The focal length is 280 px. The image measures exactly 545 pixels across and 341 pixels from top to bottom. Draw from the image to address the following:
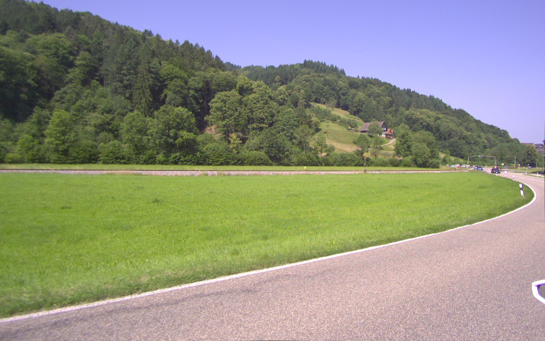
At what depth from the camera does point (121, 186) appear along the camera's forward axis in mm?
27395

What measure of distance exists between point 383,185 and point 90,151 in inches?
3003

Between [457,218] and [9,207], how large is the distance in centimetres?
2218

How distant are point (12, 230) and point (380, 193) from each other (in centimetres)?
2803

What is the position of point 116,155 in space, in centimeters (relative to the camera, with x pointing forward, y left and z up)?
(7866, 4459, 453)

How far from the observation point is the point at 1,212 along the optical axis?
14774 mm

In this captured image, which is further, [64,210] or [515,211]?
[64,210]

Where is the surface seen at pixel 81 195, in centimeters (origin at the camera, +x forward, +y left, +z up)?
(2118, 1464, -166)

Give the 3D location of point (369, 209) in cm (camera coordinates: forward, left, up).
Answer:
(1975, -673, -251)

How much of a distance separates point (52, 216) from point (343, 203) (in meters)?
18.7

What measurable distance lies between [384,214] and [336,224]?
419 centimetres

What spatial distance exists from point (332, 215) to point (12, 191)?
83.4 ft

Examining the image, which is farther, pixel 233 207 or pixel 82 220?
pixel 233 207

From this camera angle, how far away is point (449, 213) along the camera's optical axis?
12.1m

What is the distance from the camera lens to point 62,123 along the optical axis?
75100mm

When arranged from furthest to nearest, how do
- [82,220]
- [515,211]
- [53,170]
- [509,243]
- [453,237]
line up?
[53,170] > [82,220] > [515,211] > [453,237] > [509,243]

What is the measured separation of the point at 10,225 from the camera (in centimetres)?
1232

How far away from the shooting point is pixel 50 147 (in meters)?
75.3

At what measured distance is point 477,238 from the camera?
21.6ft

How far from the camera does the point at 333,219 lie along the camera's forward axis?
48.3 feet

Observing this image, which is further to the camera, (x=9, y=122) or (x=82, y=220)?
(x=9, y=122)

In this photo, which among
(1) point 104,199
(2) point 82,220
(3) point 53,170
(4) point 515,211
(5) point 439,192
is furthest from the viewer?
(3) point 53,170

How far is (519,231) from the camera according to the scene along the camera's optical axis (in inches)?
296
